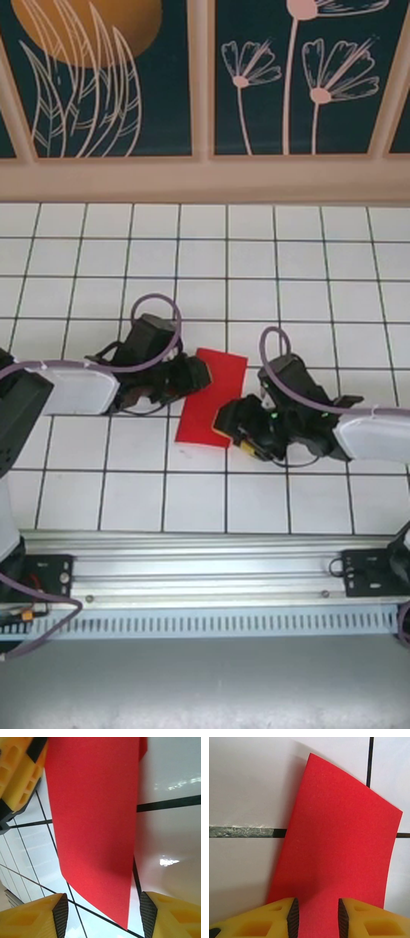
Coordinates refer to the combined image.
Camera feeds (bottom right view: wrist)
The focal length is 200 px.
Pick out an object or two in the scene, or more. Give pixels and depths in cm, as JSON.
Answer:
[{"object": "red paper", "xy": [337, 853], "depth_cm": 11.0}]

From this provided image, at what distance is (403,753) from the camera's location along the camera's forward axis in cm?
14.4

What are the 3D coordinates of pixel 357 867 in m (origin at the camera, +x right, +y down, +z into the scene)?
(0.029, 0.018, 0.122)

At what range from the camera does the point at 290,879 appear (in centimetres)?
9.4

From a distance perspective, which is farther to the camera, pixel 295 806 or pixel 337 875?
pixel 337 875

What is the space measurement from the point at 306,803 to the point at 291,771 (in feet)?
0.052

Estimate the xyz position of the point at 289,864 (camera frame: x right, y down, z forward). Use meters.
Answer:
(-0.009, 0.012, 0.093)

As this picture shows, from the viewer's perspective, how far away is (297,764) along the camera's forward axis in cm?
9.0

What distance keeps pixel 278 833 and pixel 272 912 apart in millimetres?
32

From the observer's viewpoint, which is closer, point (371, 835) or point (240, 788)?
point (240, 788)

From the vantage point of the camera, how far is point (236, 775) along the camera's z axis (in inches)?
2.93

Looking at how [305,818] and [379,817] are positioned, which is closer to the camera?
[305,818]

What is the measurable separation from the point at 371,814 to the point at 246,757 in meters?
0.081

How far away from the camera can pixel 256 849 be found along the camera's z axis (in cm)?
8.3

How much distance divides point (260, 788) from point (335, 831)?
0.046 meters

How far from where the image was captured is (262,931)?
7.2cm

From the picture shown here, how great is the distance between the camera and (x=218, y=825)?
0.073m

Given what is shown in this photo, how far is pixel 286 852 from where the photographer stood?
91mm
